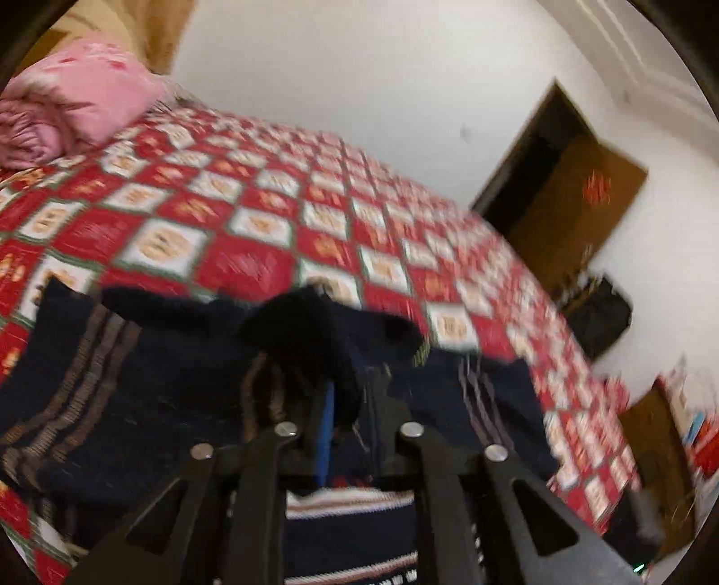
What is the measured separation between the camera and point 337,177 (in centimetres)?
63.3

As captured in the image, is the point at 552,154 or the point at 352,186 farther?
the point at 552,154

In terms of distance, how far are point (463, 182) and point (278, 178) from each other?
198.0cm

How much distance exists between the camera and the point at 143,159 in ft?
1.066

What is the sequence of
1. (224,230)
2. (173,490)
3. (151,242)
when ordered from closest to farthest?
(173,490) → (151,242) → (224,230)

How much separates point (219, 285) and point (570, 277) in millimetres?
2549

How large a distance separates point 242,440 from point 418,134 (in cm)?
207.5

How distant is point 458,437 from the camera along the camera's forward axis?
0.228 meters

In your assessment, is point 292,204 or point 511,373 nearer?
point 511,373

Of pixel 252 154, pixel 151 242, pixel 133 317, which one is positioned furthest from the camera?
pixel 252 154

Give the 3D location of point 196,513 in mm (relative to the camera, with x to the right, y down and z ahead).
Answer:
(-34, 45, 40)

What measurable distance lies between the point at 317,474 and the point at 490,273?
73.2 cm

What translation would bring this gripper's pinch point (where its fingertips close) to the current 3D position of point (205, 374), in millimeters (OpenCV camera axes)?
(-97, 10, 31)

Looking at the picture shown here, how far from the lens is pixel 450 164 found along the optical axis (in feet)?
6.057

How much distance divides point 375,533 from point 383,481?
13.3 centimetres

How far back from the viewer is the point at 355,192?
23.78 inches

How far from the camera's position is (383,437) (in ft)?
0.247

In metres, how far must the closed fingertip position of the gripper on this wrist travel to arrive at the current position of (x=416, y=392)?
0.143

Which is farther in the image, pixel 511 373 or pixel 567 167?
pixel 567 167

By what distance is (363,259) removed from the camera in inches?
15.88

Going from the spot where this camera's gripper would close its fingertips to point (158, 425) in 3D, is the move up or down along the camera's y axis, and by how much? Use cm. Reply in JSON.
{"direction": "down", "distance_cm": 3.7}

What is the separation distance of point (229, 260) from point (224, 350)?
0.118 m

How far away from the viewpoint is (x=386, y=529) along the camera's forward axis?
0.146 metres

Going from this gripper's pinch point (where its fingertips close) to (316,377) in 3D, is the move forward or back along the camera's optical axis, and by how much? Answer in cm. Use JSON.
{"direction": "back", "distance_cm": 2.0}

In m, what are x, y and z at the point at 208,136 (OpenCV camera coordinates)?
(-0.349, -0.414, 0.508)

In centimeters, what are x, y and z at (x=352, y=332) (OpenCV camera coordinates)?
(0.0, 2.5, 26.7)

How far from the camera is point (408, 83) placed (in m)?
1.367
